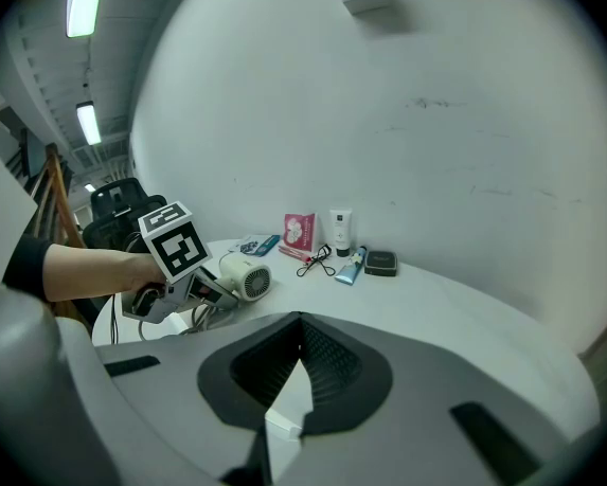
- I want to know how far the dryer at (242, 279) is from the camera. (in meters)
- 0.264 m
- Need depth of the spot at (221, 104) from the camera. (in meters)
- 0.383 m
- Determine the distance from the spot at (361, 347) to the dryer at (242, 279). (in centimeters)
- 23.9 cm
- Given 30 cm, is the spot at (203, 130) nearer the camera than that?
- no
